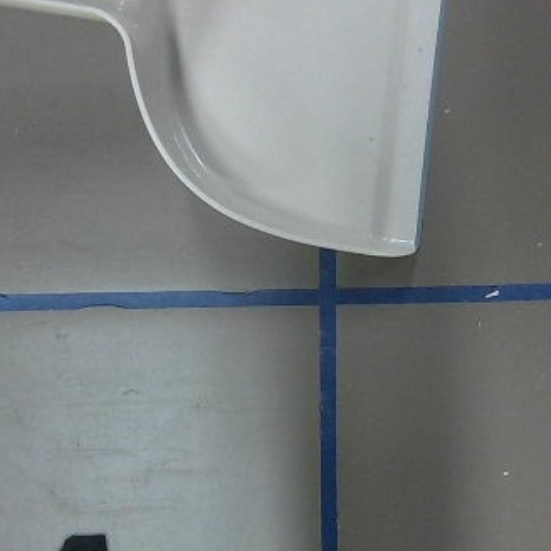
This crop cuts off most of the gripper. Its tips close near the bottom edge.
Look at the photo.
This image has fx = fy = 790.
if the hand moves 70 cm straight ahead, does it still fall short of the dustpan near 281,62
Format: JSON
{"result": false}

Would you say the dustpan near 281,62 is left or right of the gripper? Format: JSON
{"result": "left"}

